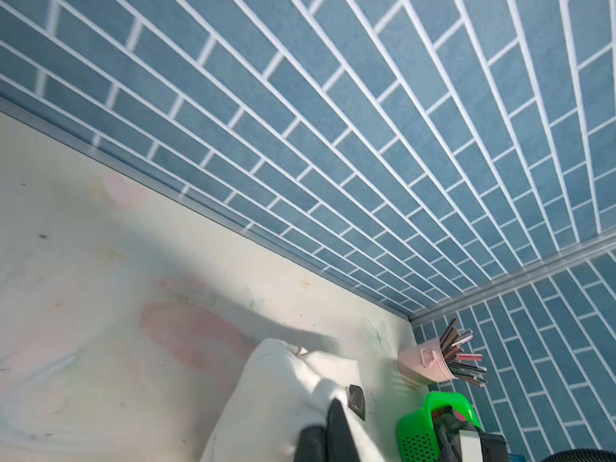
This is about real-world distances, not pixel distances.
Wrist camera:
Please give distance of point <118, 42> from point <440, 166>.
~17.9 inches
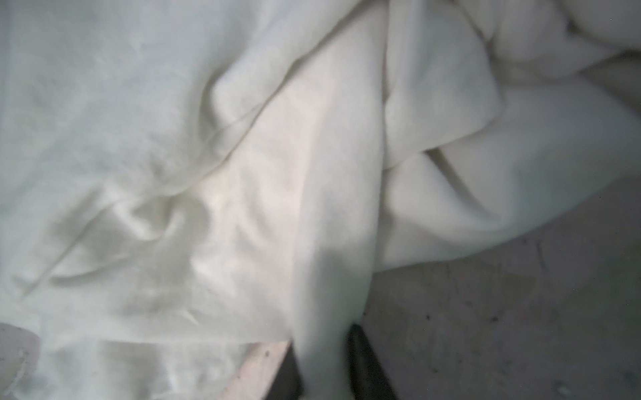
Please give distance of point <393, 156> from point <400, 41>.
~1.4 inches
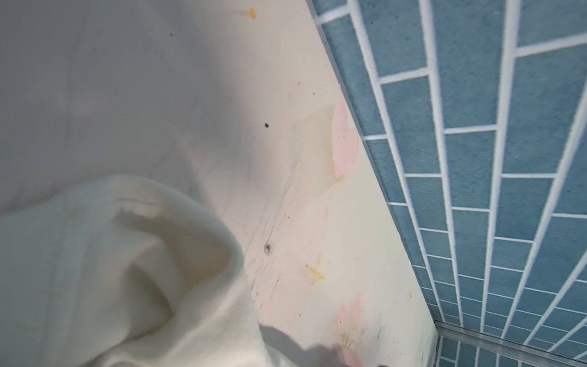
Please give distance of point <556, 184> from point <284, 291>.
~10.6 inches
